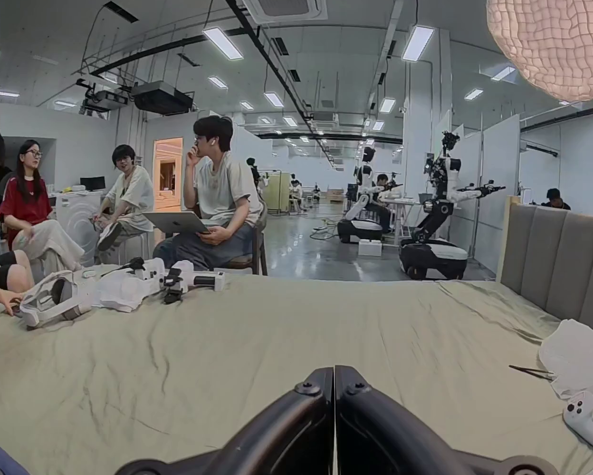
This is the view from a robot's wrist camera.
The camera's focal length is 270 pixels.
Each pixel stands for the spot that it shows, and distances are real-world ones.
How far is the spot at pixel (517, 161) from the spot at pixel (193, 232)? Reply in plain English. The distance separating the spot at pixel (517, 161) and the spot at pixel (193, 232) is roughly 2.78 m.
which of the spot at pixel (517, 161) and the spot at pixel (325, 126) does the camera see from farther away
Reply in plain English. Measured from the camera, the farther of the spot at pixel (517, 161) and the spot at pixel (325, 126) is the spot at pixel (325, 126).
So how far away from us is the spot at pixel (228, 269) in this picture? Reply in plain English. Relative to the camera, the spot at pixel (228, 269) sits at a depth of 1.44 m.
